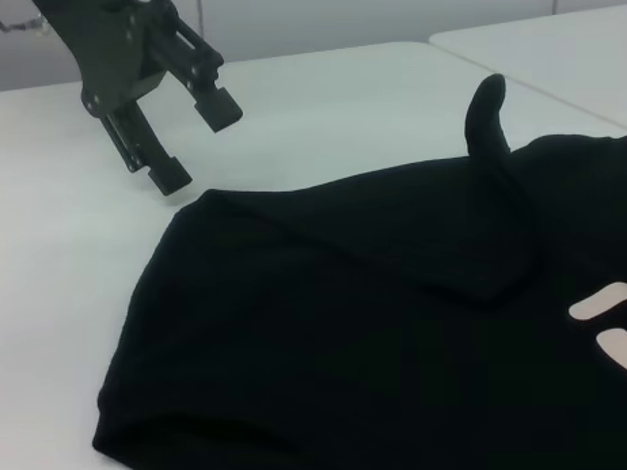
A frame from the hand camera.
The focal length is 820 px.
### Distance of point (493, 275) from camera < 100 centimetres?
Yes

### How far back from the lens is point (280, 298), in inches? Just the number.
15.8

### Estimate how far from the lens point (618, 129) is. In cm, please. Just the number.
58.3

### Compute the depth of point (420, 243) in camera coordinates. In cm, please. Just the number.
44.3

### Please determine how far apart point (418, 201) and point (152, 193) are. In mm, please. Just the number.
170

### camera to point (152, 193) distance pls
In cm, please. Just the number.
52.5

